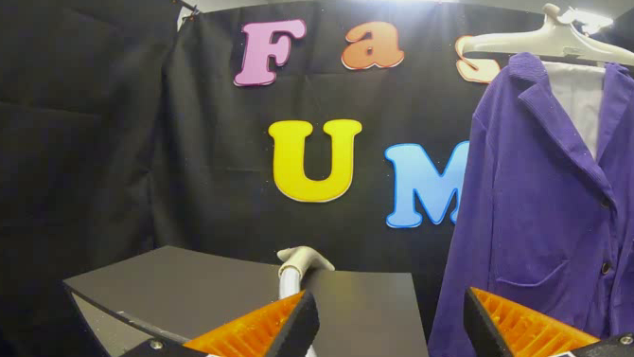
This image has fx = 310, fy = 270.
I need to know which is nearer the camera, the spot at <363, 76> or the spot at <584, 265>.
the spot at <584, 265>
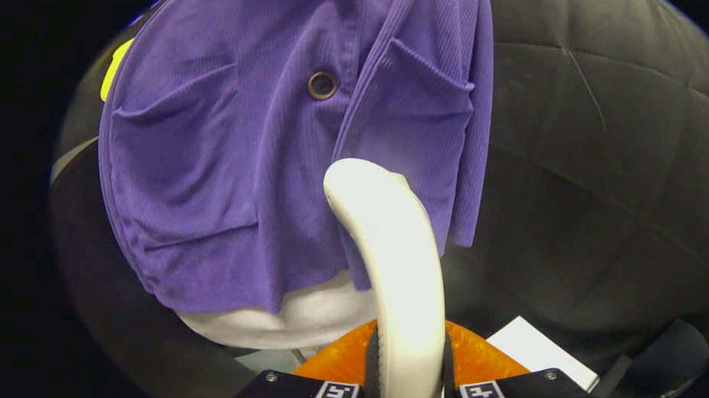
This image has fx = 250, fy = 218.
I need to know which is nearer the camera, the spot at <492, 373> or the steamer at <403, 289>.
the spot at <492, 373>
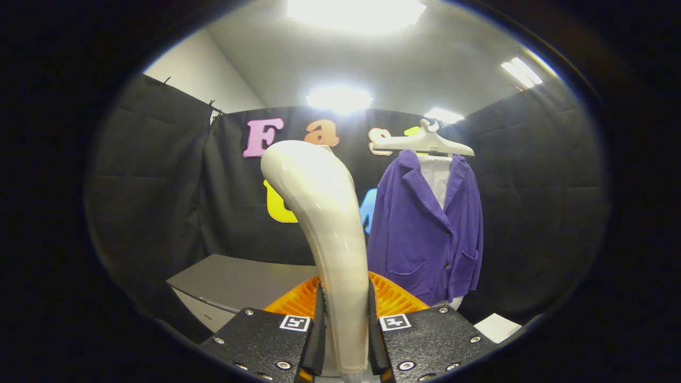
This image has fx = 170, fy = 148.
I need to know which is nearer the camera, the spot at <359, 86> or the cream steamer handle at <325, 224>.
the cream steamer handle at <325, 224>
